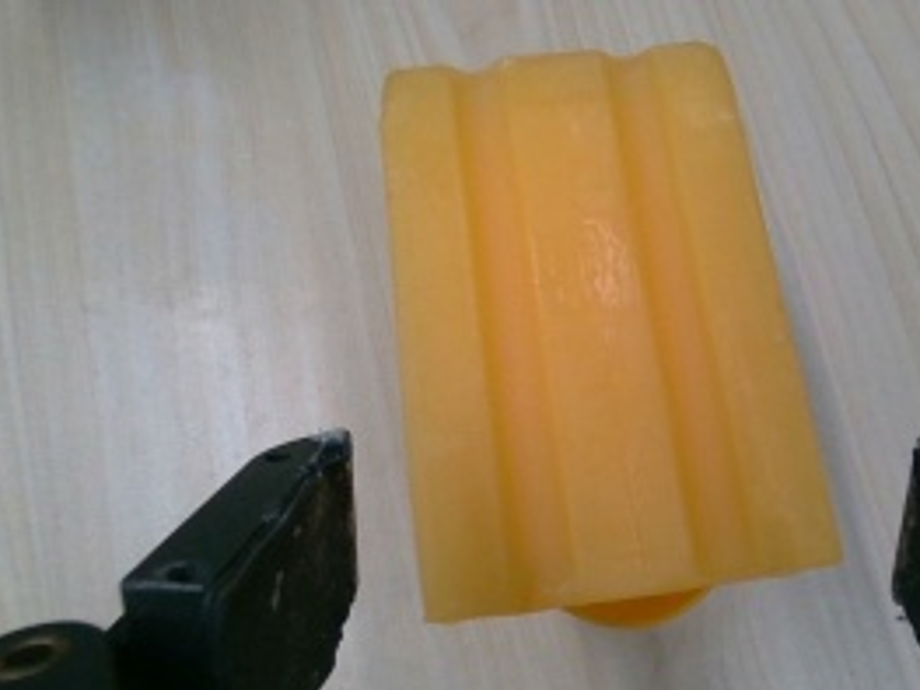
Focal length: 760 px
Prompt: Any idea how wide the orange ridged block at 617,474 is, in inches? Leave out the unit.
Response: 2.7

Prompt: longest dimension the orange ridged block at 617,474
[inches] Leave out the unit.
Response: 4.4

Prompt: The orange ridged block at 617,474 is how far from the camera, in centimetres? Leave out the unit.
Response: 12.9

